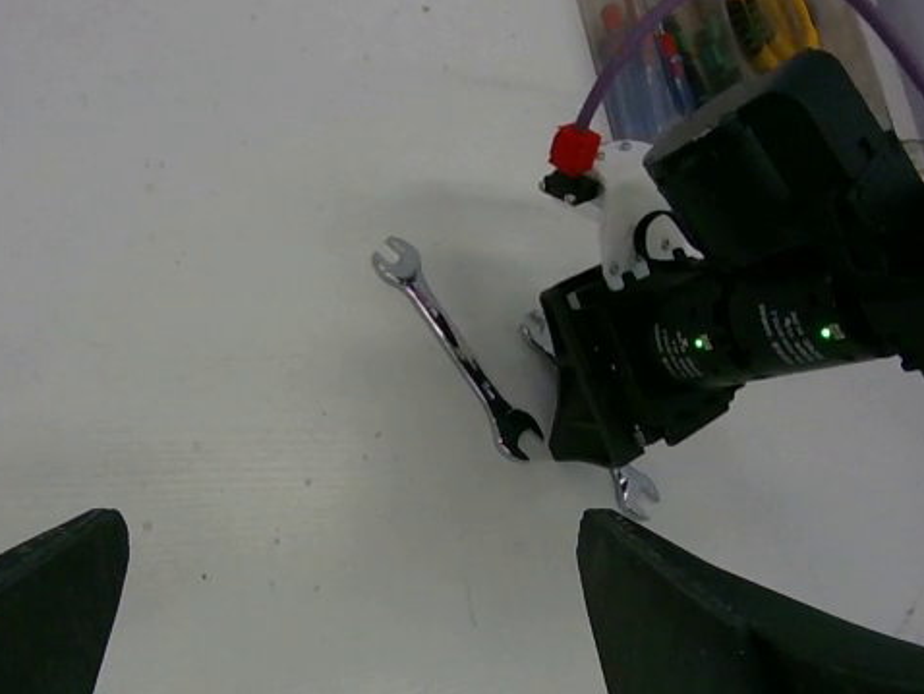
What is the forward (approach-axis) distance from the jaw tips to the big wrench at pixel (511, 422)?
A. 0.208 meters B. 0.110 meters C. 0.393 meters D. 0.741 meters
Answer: A. 0.208 meters
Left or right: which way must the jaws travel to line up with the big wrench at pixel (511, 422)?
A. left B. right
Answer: B. right
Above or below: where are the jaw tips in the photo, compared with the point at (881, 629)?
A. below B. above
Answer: B. above
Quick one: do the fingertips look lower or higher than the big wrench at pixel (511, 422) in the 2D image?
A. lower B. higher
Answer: A. lower
